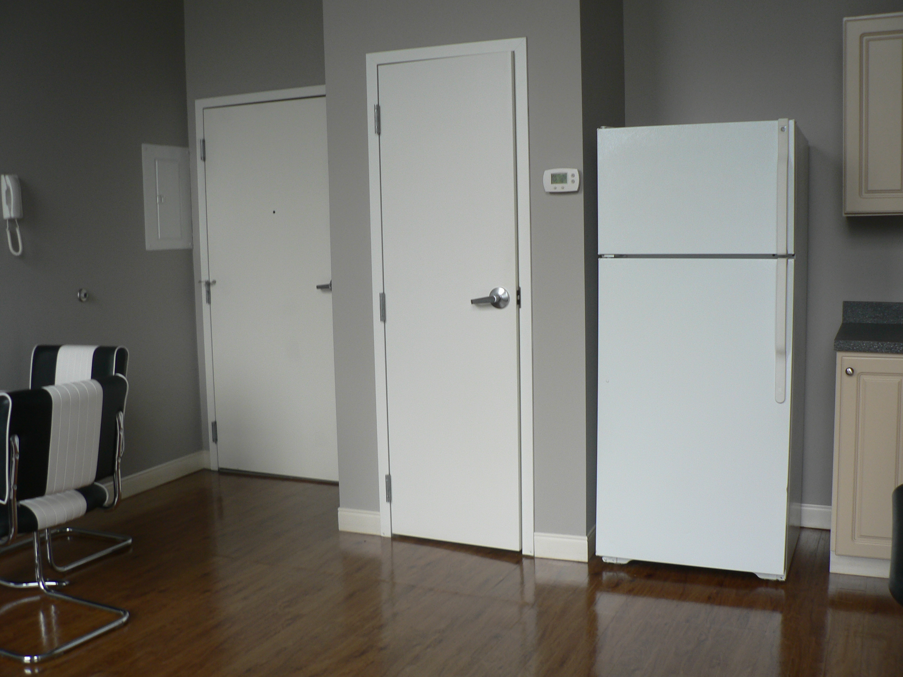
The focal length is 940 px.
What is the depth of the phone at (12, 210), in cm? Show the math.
Opposite edges: (8, 174), (16, 256)
Real size parallel to the image plane ≈ 35.7 cm
Size in the image = √((16 - 8)² + (256 - 174)²) = 82 px
Distance from the camera = focal length × real size / size in the image = 940 × 35.7 / 82 = 409.2 cm
